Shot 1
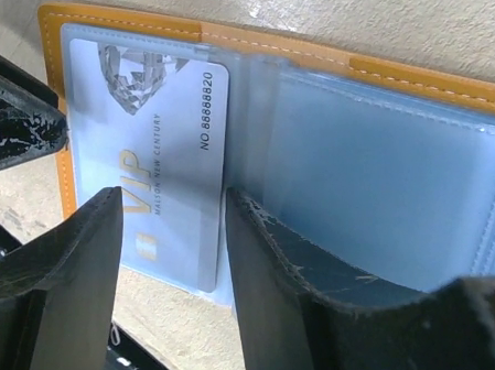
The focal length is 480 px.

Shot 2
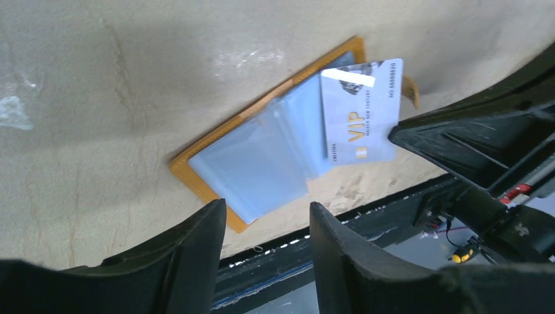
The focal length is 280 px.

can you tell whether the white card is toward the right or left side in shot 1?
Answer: Left.
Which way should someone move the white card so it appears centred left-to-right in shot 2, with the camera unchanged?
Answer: Left.
